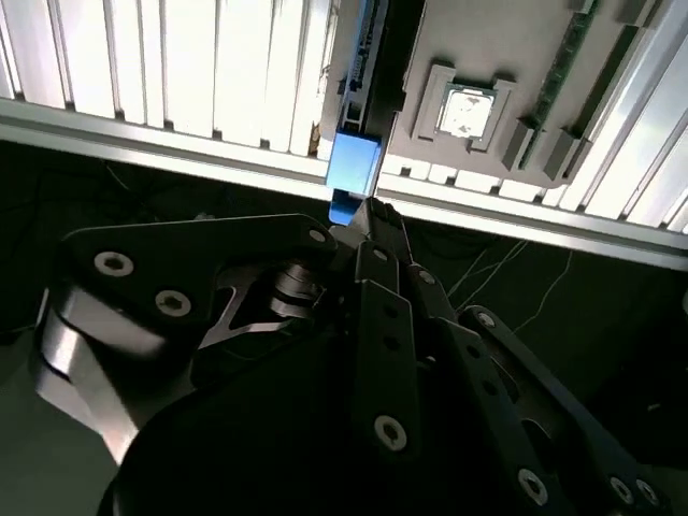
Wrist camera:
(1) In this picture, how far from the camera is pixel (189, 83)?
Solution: 32.7 cm.
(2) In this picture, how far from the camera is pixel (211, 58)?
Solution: 31.7 cm.
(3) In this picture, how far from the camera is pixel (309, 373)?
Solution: 8.0 cm.
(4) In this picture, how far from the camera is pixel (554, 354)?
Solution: 164.0 cm.
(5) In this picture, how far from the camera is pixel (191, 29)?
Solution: 30.6 cm.
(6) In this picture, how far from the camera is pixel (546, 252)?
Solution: 137.9 cm.
